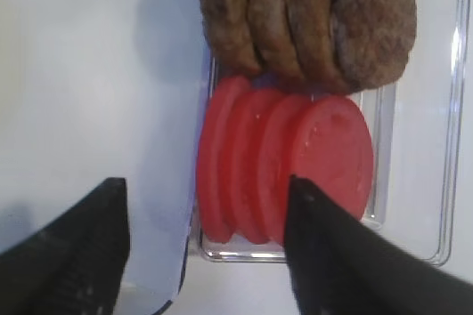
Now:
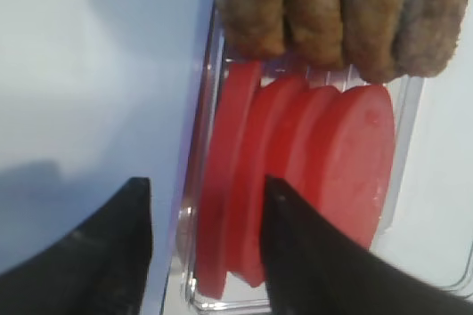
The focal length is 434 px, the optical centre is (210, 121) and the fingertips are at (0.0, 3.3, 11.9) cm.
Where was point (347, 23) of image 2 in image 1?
[297, 46]
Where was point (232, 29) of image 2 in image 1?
[216, 49]
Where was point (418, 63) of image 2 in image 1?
[354, 71]
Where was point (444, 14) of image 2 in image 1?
[361, 35]
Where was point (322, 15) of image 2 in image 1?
[275, 39]
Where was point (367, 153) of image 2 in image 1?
[341, 150]
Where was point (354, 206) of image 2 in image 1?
[335, 190]
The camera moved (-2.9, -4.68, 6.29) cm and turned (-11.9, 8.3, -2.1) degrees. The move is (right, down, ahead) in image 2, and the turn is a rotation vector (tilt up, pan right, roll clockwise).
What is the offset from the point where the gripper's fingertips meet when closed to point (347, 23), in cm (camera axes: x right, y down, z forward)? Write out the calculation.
Same point in image 1: (297, 46)
Lens distortion: small
Without the rotation = (297, 46) rotated by (11.9, -8.3, 2.1) degrees = (240, -47)
Shift in x = 240 - 347 = -107 px
Pixels from centre = 240 - 210 = 30 px
Depth = (focal length * move right - pixels from centre * move ahead) / shift = (434 * (-2.9) - 30 * 6.29) / (-107) = (-1258.6 - 188.7) / (-107) = -1447.3 / (-107) = 13.5 cm
Right of the camera = (x - centre x) * depth / focal length = (347 - 210) * 13.5 / 434 = 4.3 cm
Down from the camera = (y - centre y) * depth / focal length = (23 - 121) * 13.5 / 434 = -3.0 cm
From the fingertips = (right, down, depth) - fingertips = (4.3, -3.0, 13.5) - (0.0, 3.3, 11.9) = (4.3, -6.3, 1.6) cm
Between the fingers? no
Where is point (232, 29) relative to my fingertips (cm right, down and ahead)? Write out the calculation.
Same point in image 1: (216, 49)
Lens distortion: small
Without the rotation = (216, 49) rotated by (11.9, -8.3, 2.1) degrees = (156, -50)
Shift in y = -50 - 29 = -79 px
Pixels from centre = -50 - 121 = -171 px
Depth = (focal length * move down - pixels from centre * move ahead) / shift = (434 * (-4.68) - (-171) * 6.29) / (-79) = (-2031.12 - (-1075.59)) / (-79) = -955.53 / (-79) = 12.1 cm
Right of the camera = (x - centre x) * depth / focal length = (232 - 210) * 12.1 / 434 = 0.6 cm
Down from the camera = (y - centre y) * depth / focal length = (29 - 121) * 12.1 / 434 = -2.6 cm
From the fingertips = (right, down, depth) - fingertips = (0.6, -2.6, 12.1) - (0.0, 3.3, 11.9) = (0.6, -5.9, 0.2) cm
Between the fingers? no
